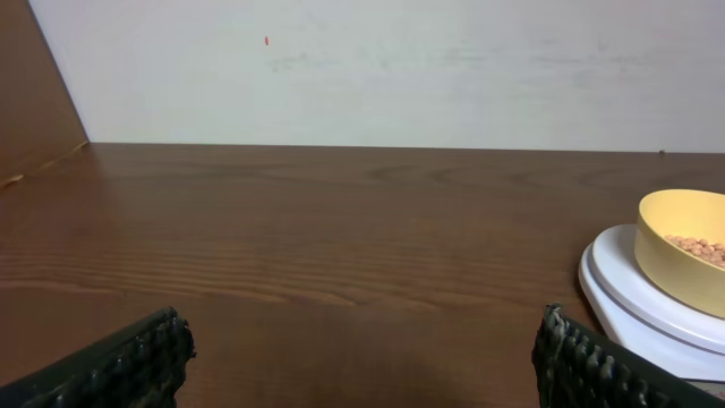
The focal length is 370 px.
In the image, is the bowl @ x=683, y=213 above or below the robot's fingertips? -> above
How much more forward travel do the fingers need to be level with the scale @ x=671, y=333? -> 11.8 centimeters
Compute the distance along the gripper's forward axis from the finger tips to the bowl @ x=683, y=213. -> 20.5 centimeters
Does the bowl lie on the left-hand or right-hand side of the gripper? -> right
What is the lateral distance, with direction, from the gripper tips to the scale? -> right by 21.4 centimeters
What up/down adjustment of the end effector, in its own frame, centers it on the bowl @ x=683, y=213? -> down by 7.1 centimeters
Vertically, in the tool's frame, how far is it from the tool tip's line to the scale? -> down by 12.1 centimeters
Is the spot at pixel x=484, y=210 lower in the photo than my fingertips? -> no
